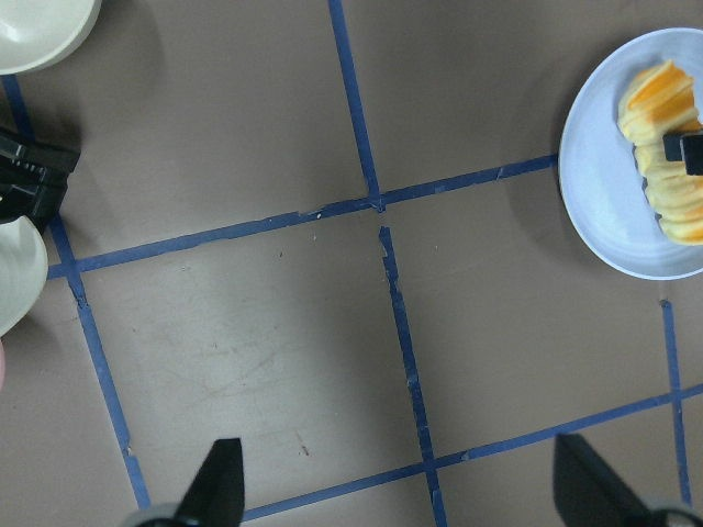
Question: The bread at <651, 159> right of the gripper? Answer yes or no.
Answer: yes

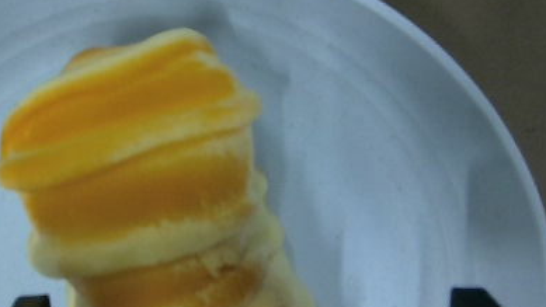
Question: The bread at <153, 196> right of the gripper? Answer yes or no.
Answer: no

